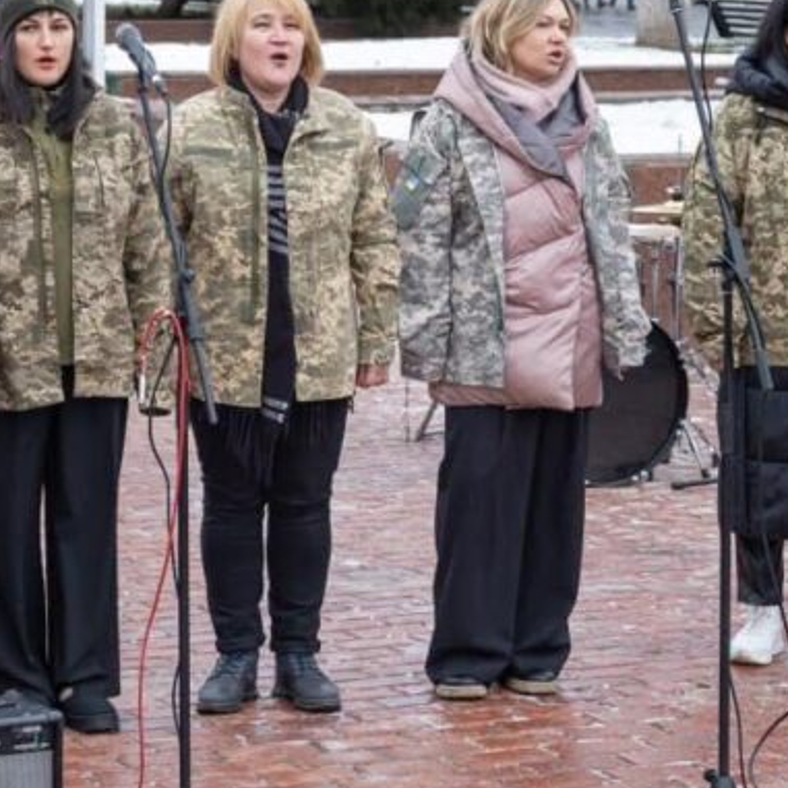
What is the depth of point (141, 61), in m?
5.734
